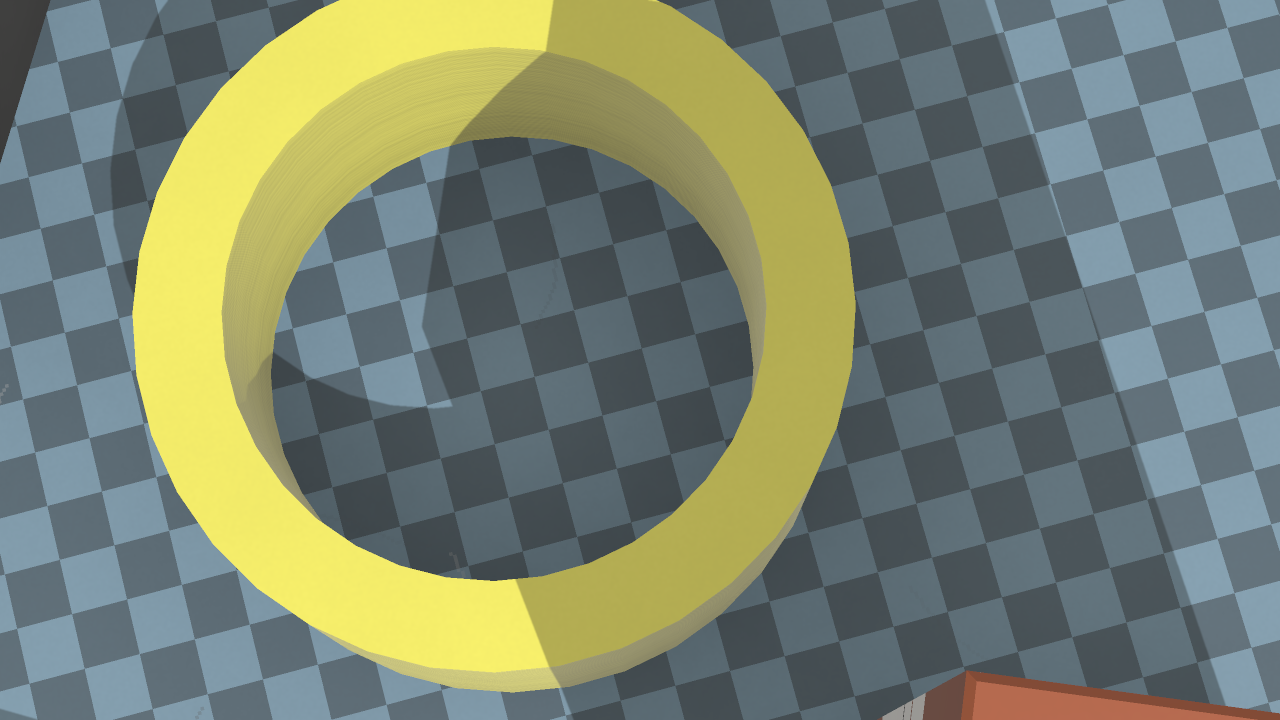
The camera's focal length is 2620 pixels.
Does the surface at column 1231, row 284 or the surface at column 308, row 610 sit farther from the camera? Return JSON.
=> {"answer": "surface at column 1231, row 284"}
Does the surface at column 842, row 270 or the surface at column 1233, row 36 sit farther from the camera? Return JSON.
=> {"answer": "surface at column 1233, row 36"}
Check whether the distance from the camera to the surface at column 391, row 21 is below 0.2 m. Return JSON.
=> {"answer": false}
